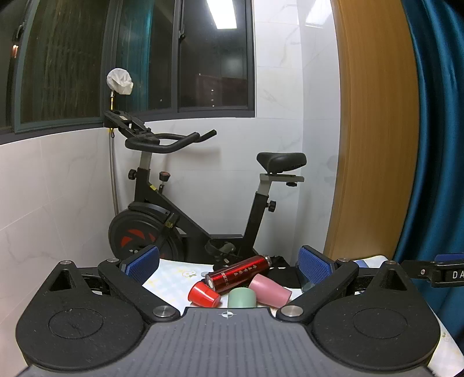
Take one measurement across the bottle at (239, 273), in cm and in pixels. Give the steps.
Real size ≈ 5.6 cm
Opposite edges: (235, 263), (243, 283)
Apparent size = sqrt((243 - 235)^2 + (283 - 263)^2) = 22 px
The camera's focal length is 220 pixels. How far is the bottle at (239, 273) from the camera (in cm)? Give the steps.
Distance = focal length * real size / apparent size = 220 * 5.6 / 22 = 56.0 cm
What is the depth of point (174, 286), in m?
0.565
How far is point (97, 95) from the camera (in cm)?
111.1
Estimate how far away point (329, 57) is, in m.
0.559
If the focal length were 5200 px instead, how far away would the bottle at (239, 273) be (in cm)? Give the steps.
Distance = focal length * real size / apparent size = 5200 * 5.6 / 22 = 1323.6 cm
